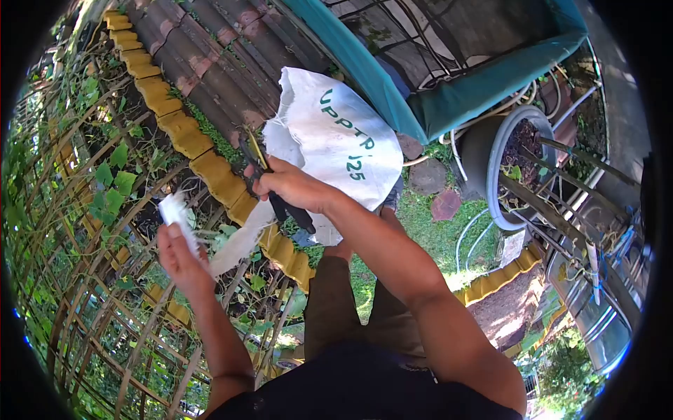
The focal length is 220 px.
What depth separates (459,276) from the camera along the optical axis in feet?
4.607

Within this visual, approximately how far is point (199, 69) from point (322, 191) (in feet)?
3.189

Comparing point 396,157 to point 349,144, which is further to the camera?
point 396,157

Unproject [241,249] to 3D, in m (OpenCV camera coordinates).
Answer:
(-0.158, 0.079, 0.364)

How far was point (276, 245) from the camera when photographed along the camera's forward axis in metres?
1.193

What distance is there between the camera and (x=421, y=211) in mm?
1139

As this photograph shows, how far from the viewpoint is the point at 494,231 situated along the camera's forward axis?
1160 millimetres

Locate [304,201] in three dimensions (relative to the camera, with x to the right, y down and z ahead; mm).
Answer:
(-34, -6, 299)

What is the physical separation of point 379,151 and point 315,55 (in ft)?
1.714

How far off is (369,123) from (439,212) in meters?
0.765

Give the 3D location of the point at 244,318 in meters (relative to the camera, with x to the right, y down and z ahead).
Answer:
(-0.399, 0.532, 0.858)

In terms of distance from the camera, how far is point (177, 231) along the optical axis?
230 millimetres

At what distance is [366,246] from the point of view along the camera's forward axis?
303 millimetres

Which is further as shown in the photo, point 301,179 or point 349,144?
point 349,144

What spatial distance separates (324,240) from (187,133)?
0.880 m

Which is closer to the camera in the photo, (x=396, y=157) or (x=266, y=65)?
(x=396, y=157)

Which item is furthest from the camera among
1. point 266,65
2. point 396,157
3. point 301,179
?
point 266,65

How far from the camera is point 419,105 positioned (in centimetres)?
55.3

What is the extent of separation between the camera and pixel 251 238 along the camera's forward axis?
41.1 centimetres

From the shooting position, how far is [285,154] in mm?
505

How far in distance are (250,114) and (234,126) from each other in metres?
0.121

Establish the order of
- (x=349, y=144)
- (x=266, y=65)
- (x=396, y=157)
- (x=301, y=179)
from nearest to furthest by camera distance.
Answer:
(x=301, y=179) < (x=349, y=144) < (x=396, y=157) < (x=266, y=65)

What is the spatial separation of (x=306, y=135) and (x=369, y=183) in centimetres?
26.4
